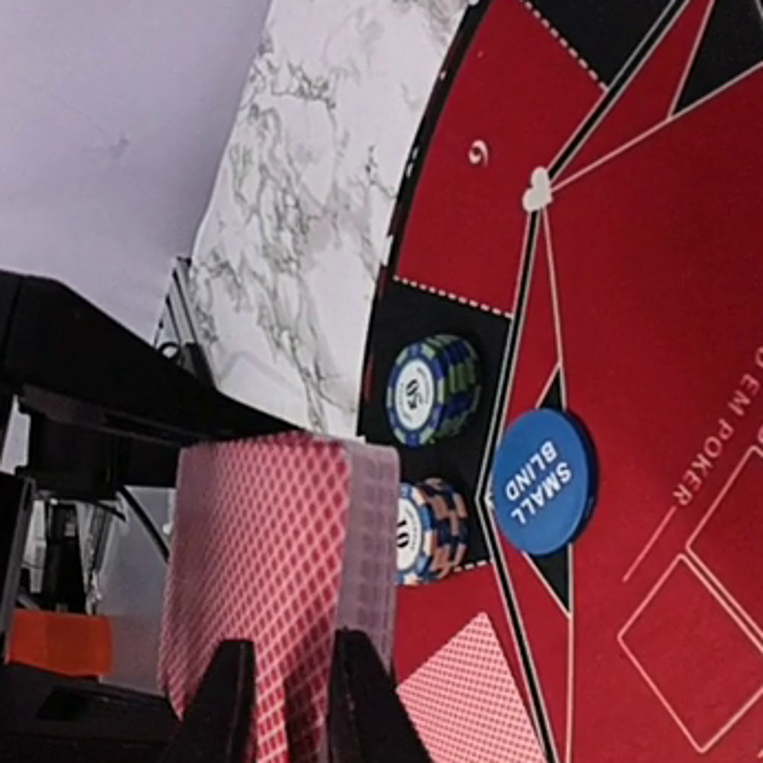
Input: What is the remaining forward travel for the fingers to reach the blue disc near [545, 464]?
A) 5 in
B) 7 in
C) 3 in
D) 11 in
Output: A) 5 in
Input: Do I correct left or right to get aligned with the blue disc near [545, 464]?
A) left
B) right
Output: B) right
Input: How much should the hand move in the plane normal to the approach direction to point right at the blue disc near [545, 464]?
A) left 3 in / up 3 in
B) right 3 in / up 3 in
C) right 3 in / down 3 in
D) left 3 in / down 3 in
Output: C) right 3 in / down 3 in
